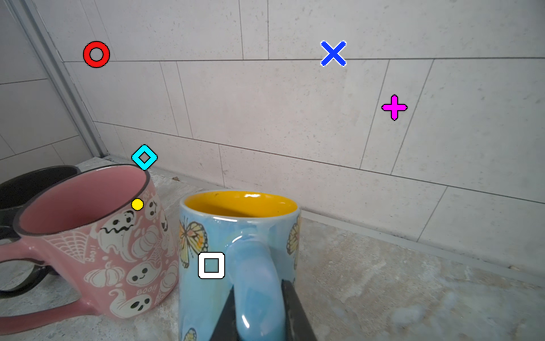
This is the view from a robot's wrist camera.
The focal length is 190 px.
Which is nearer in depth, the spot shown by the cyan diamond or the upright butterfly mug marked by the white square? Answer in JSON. {"answer": "upright butterfly mug marked by the white square"}
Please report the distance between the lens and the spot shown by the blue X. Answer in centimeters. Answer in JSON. {"answer_cm": 21.5}
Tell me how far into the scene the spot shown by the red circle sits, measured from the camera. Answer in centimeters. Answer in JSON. {"answer_cm": 37.1}
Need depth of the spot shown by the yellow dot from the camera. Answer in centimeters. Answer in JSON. {"answer_cm": 14.8}
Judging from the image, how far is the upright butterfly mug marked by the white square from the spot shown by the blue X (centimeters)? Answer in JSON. {"answer_cm": 23.6}
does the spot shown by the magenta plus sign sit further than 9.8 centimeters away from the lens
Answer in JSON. {"answer": true}
